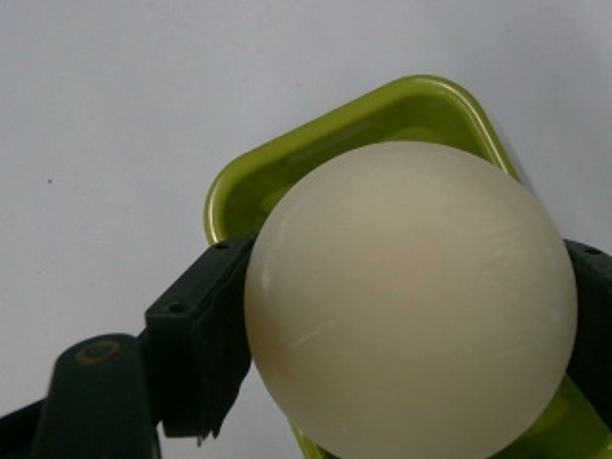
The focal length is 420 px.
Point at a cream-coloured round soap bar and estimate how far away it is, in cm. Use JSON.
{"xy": [412, 297], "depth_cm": 7.3}
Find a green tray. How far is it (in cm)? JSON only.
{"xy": [423, 109], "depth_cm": 13.1}
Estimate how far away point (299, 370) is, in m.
0.08
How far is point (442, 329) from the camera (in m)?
0.07
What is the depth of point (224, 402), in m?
0.07
